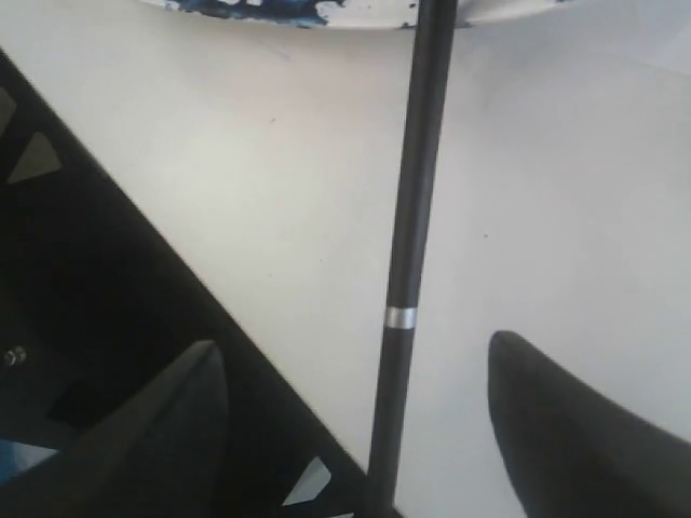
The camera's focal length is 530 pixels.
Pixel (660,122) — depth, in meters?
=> Approximately 0.165 meters.
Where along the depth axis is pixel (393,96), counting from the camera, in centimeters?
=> Roughly 19.1 centimeters from the viewpoint.
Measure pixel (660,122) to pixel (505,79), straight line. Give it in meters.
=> Just about 0.049 meters.
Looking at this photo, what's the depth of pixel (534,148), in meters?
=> It's roughly 0.177 meters from the lens.
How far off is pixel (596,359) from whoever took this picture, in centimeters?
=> Depth: 17.5 centimeters.
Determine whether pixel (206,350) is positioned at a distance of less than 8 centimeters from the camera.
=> nope
